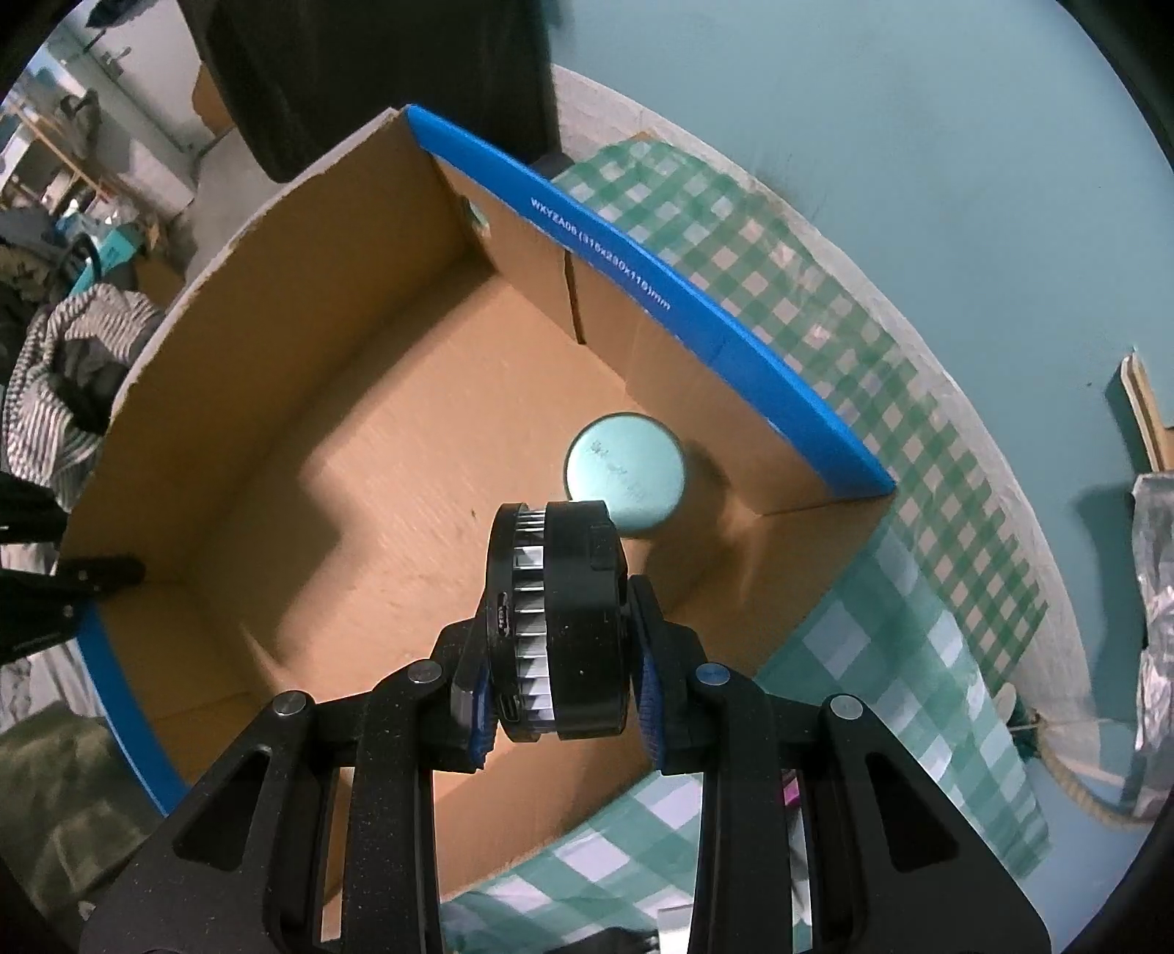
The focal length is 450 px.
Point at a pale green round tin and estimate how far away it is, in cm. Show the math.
Position in the image: (624, 470)
Endpoints: (577, 434), (679, 504)
Apparent size = √((679 − 577)² + (504 − 434)²) = 124 px
Physical size ≈ 4.2 cm
Distance from the camera = focal length × physical size / apparent size = 450 × 4.2 / 124 = 15.2 cm
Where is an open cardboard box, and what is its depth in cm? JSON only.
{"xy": [308, 249], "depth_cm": 15.6}
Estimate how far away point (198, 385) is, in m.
0.154
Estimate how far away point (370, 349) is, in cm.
23.3
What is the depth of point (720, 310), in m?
0.107
